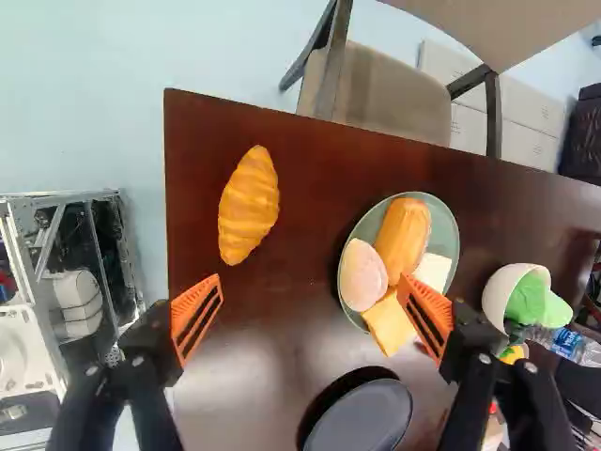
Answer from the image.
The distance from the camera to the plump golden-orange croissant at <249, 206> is 0.25 m.
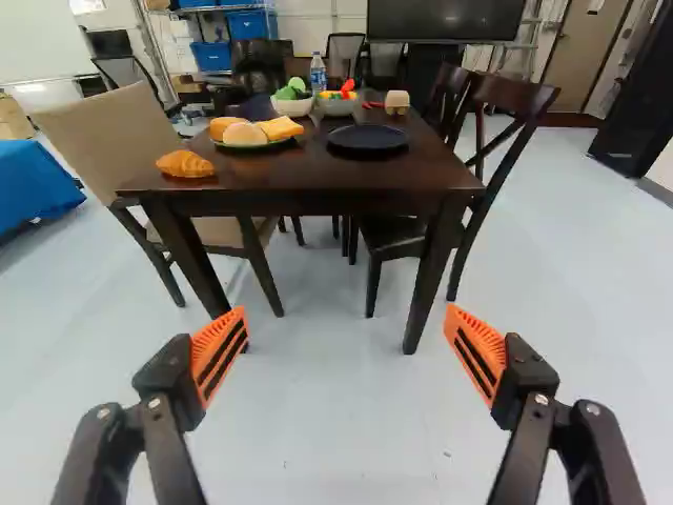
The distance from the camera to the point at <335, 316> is 1.14 m.
